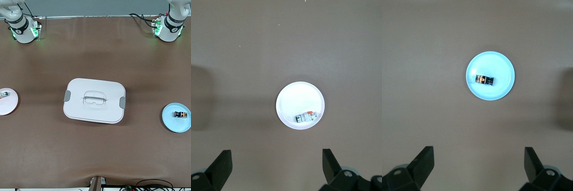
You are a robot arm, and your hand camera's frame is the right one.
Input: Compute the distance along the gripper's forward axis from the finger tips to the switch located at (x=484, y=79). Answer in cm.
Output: About 41 cm.
